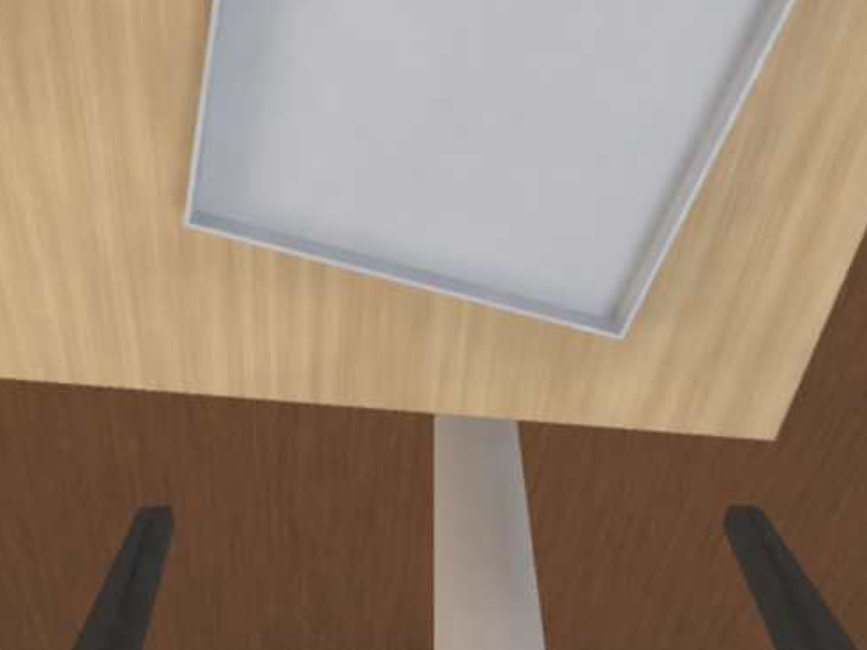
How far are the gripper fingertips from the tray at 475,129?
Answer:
Approximately 0.235 m
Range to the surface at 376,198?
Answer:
Approximately 0.342 m
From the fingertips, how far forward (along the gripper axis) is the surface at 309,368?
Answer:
Approximately 0.236 m
